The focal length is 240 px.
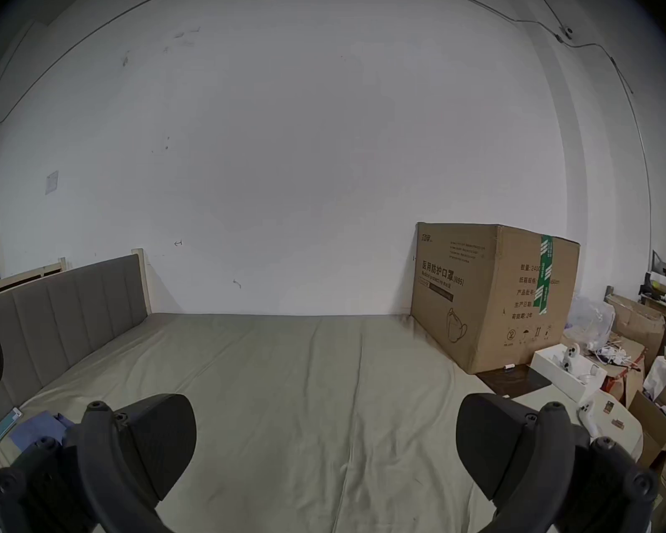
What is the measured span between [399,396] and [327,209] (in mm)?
861

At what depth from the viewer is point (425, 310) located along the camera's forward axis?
1.063 m

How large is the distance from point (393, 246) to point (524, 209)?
922 millimetres

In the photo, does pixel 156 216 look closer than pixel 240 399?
No

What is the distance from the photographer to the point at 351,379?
65.6 cm

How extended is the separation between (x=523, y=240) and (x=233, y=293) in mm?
1277

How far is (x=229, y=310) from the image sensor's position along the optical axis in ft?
3.842

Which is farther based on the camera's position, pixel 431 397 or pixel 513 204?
pixel 513 204

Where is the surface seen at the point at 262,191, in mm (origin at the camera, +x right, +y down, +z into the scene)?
(-338, -368, 1087)

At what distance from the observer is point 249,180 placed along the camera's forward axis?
3.519 feet

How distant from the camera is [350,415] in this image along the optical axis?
50.3 centimetres

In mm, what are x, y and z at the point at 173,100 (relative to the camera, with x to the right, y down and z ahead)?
(-890, -978, 938)

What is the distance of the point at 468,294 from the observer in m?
0.730

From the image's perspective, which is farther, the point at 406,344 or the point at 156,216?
the point at 156,216

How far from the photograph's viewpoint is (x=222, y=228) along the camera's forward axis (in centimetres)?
110.0

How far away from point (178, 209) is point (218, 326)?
0.654 metres

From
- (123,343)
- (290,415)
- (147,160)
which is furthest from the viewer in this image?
(147,160)

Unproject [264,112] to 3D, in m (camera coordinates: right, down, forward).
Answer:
(-0.335, -0.786, 1.015)

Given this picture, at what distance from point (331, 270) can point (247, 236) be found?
1.471ft

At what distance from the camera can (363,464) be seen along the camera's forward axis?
1.166 feet

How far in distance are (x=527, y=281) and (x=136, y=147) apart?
6.465ft

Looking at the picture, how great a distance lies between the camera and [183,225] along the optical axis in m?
1.076

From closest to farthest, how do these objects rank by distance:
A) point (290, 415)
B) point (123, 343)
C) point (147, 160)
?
point (290, 415), point (123, 343), point (147, 160)
